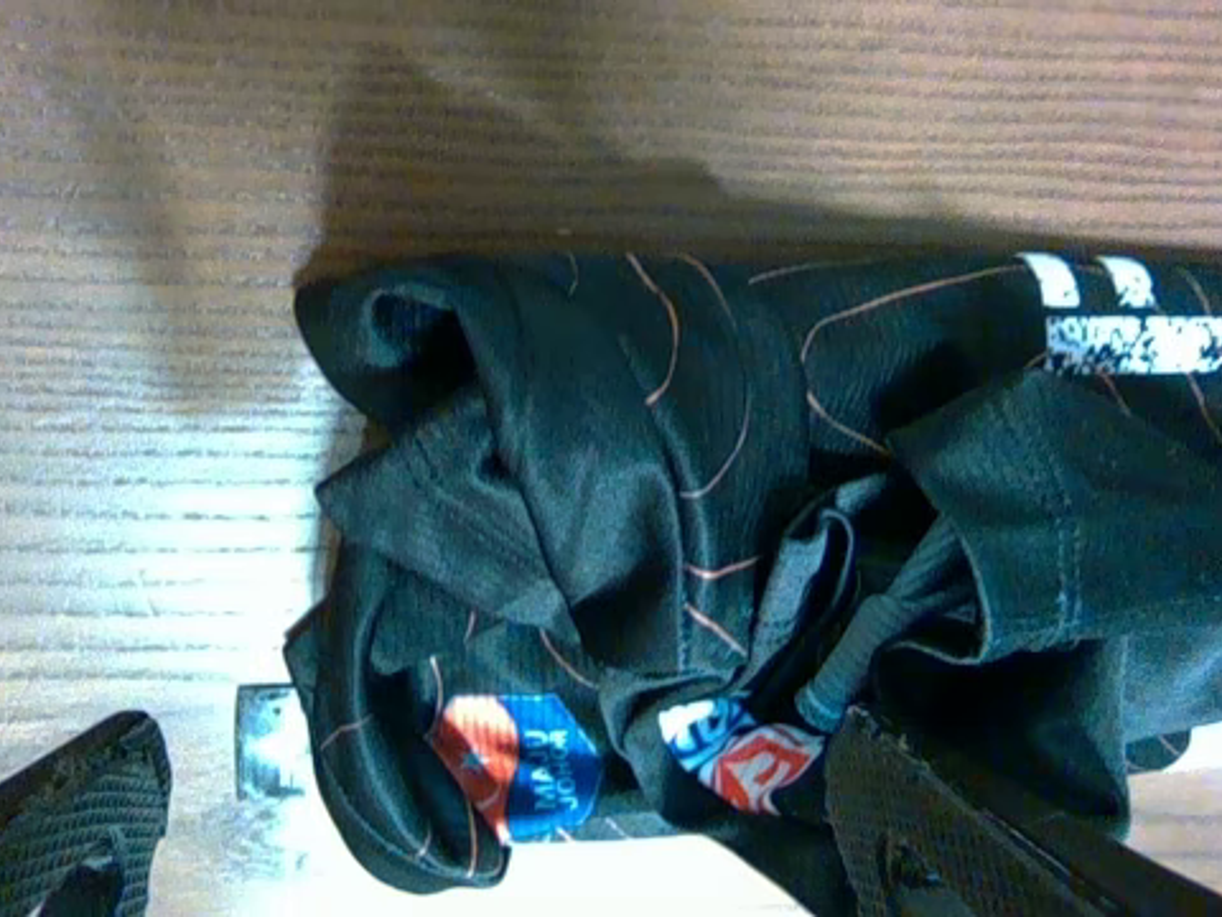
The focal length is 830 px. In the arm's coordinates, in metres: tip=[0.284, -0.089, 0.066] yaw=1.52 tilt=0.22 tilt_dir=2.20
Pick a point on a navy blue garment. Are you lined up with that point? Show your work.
Navy blue garment: pixel (752, 497)
Spot straight below the gripper: (444, 569)
Gap right in the picture ≈ 0.048 m
Gap up in the picture ≈ 0.014 m
Picture right, in the arm's axes = (cos(yaw), sin(yaw)) = (cos(1.52), sin(1.52)) = (0.051, 0.999)
Picture up, in the arm's axes = (-sin(yaw), cos(yaw)) = (-0.999, 0.051)
Move = gap right * picture right + gap up * picture up = 0.048 * (0.051, 0.999) + 0.014 * (-0.999, 0.051) = (-0.012, 0.049) m
Goal = tip + move = (0.284, -0.089) + (-0.012, 0.049) = (0.272, -0.040) m
Length of the move = sqrt((-0.012)^2 + 0.049^2) = 0.050 m
Lined up (within 0.02 m)? 0.050 >= 0.02, so no
